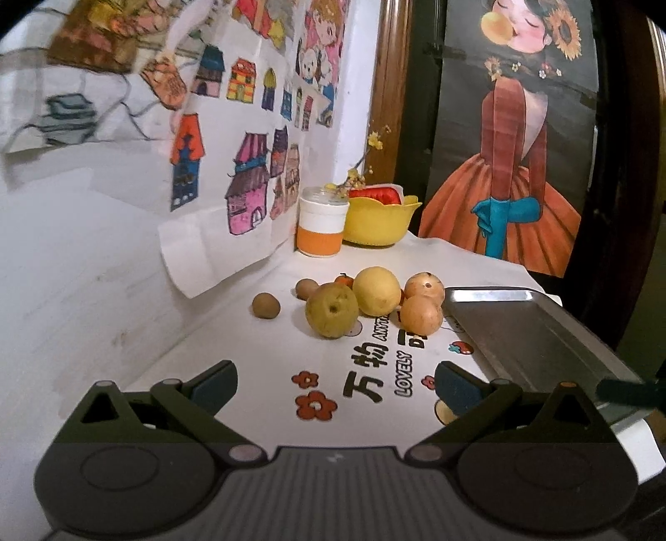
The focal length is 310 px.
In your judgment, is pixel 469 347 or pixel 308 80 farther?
pixel 308 80

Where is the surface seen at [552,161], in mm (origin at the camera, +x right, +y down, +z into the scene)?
(723, -425, 778)

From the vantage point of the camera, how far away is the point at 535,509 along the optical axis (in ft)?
0.115

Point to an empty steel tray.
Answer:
[537, 329]

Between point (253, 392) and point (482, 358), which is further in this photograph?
point (482, 358)

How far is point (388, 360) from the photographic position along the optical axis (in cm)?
28.0

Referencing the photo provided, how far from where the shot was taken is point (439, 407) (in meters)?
0.226

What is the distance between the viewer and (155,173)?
189mm

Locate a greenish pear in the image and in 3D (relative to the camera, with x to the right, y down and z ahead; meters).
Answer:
(332, 310), at (-0.003, 0.020, 0.280)

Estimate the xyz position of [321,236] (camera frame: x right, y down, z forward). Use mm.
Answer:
(-23, -86, 502)

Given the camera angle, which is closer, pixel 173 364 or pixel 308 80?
pixel 173 364

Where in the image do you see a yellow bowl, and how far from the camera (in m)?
[381,221], 0.555 m

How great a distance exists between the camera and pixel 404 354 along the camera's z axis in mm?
292

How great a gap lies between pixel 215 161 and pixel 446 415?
0.970ft

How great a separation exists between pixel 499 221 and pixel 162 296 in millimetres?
984

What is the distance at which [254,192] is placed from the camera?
33.1 cm

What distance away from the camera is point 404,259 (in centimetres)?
57.0

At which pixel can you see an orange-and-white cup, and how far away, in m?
(321,223), 0.492 m

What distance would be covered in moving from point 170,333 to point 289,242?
29.8cm

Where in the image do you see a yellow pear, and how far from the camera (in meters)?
(377, 290), 0.330 meters

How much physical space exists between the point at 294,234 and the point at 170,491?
0.510 metres

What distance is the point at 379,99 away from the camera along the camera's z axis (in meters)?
0.639
